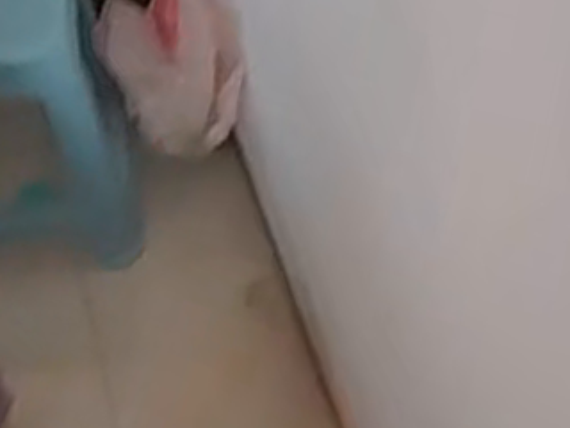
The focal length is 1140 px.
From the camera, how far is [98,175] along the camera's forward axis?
5.766 ft

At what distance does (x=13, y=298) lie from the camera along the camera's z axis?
1.823 meters

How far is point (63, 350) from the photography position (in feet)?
6.006

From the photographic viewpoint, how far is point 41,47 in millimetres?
1660

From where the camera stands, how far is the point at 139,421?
1.758m

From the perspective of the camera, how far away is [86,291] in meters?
1.834

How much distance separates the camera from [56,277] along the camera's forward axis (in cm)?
182.5

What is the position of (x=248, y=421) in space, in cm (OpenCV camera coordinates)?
(-5.7, 30.6, 170.3)

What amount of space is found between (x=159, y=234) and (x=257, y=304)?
0.206 metres

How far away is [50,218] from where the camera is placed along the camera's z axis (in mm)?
1802

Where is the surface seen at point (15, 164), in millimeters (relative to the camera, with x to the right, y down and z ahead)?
(-426, -77, 1763)

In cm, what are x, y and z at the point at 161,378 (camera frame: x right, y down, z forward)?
(-19.7, 25.8, 179.1)

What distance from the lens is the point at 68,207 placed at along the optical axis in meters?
1.793

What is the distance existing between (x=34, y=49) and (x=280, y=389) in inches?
24.47

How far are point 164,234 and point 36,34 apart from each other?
1.291ft
